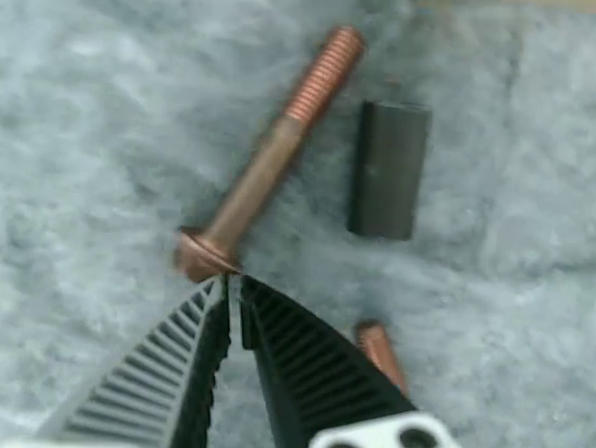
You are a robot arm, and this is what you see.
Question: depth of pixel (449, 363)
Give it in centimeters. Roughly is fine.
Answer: Pixel (449, 363) sits about 15 centimeters away.

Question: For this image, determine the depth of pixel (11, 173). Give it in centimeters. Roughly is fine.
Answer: Estimated at 13 centimeters.

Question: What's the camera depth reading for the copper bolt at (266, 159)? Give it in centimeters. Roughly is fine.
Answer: Looks like 13 centimeters.

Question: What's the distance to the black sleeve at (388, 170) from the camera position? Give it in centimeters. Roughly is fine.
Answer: Depth: 13 centimeters.

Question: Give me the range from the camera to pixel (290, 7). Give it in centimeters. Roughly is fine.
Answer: Depth: 13 centimeters.

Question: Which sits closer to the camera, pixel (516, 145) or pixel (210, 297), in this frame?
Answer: Looks like pixel (210, 297).

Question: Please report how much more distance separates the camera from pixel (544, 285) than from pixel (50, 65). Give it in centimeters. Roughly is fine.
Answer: Pixel (544, 285) is farther by 3 centimeters.

